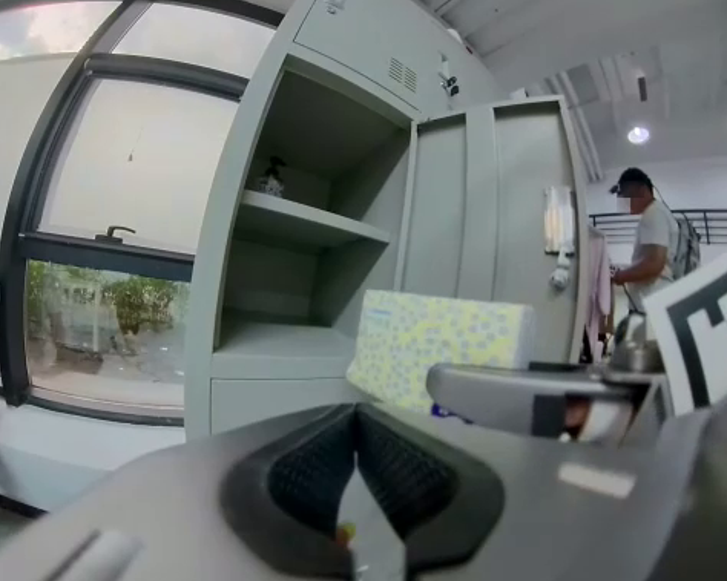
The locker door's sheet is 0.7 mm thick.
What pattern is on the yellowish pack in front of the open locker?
Small grey-blue spots
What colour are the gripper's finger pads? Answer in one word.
Black
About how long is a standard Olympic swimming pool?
A standard Olympic swimming pool is 50 metres long.
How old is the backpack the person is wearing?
Can't tell from the photo
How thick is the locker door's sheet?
The locker door's sheet is 0.7 mm thick.
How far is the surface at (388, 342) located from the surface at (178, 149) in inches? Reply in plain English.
About 40.6 inches apart.
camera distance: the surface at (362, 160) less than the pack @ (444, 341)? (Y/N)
N
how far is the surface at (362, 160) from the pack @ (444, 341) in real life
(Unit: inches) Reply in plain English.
Straight line: 20.9 inches.
